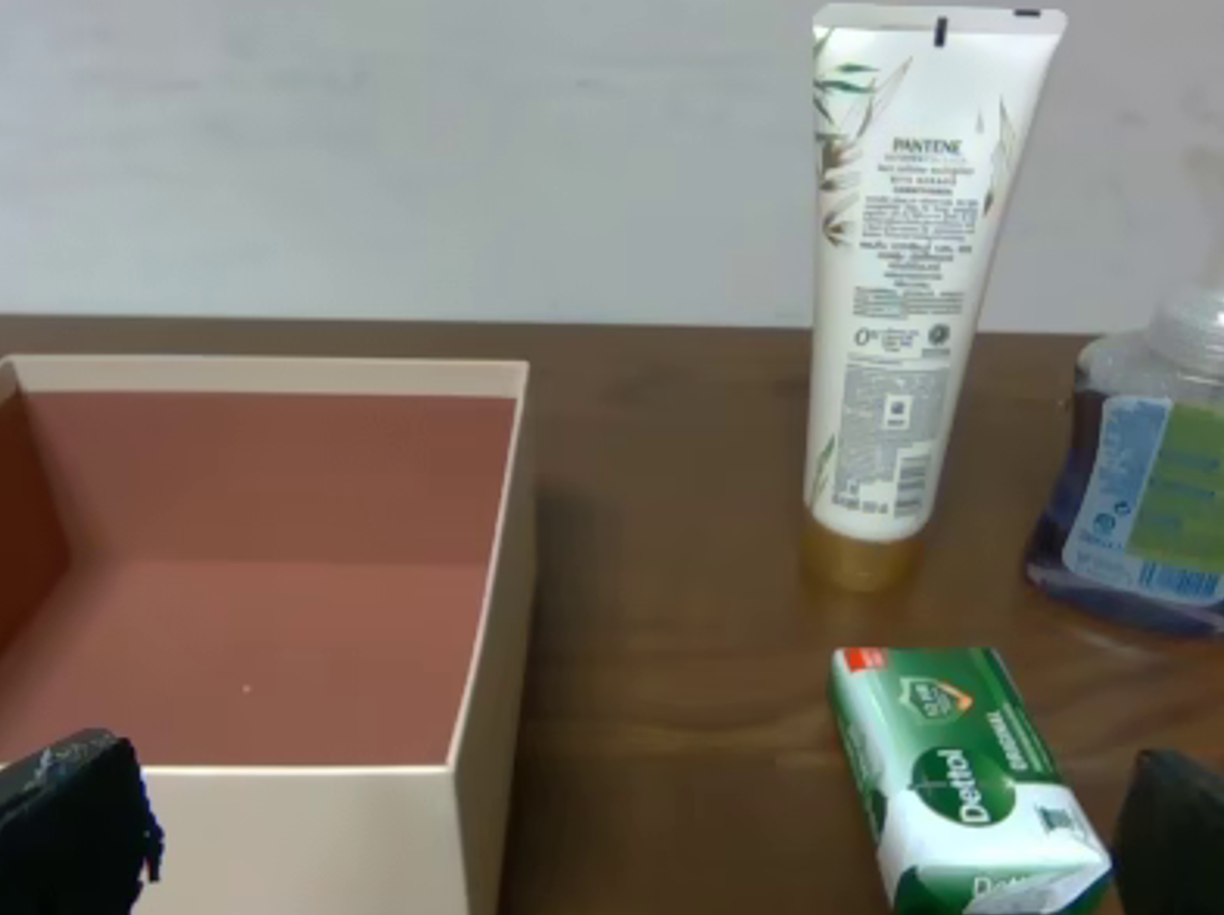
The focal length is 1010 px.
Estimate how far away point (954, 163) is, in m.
0.32
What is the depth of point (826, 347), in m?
0.36
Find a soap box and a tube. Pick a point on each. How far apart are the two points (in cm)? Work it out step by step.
Soap box: at (988, 851), depth ≈ 26.2 cm
Tube: at (926, 73), depth ≈ 31.5 cm
Gap across the image ≈ 22.3 cm
Depth gap = 31.5 - 26.2 = 5.3 cm
Straight-line distance = √(gap across the image² + depth gap²) = √(22.3² + 5.3²) = 22.9 cm
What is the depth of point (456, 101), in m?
0.56
